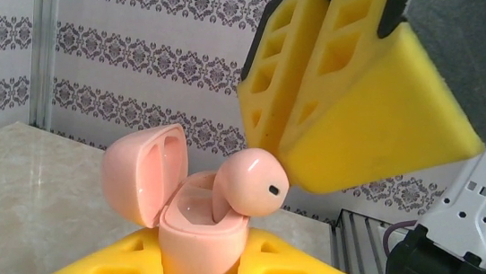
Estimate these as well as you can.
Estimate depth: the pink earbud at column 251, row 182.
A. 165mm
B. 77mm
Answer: B. 77mm
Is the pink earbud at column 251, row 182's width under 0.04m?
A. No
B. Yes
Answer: B. Yes
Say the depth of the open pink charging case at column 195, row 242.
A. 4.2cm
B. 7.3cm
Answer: B. 7.3cm
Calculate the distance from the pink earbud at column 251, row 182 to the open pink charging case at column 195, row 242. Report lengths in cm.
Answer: 1.7cm.
